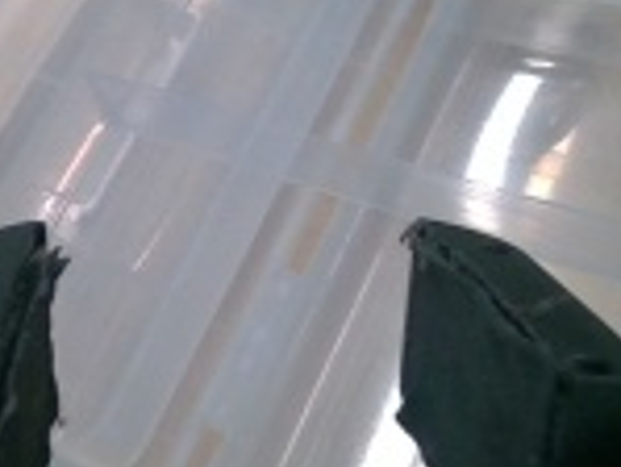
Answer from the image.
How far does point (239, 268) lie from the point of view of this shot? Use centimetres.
37.9 cm
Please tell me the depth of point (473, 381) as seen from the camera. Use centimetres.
9.1 cm
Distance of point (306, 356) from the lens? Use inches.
14.2 in
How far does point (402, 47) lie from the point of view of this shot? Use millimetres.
418 mm
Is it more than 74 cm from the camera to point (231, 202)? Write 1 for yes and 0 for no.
0
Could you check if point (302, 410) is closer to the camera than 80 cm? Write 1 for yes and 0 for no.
1
